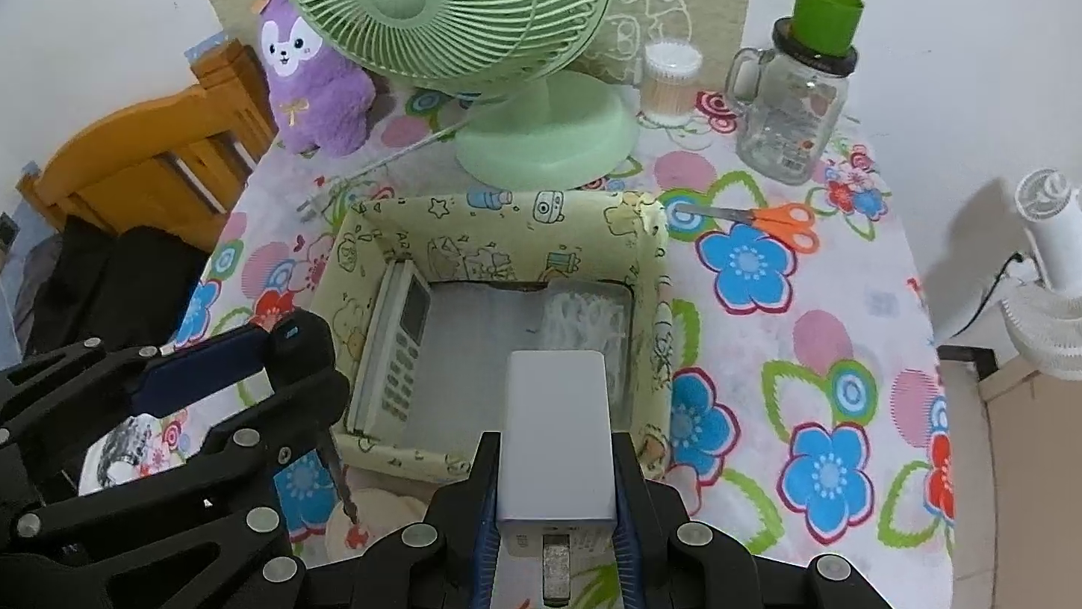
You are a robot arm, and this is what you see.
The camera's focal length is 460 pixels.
Query: Of the statements the white charger is nearer or the cotton swab jar is nearer, regarding closeness to the lens, which one holds?
Result: the white charger is nearer
Query: With two side-by-side cameras at this spot, which would have the smaller pixel offset between views: the white charger or the cotton swab jar?
Result: the cotton swab jar
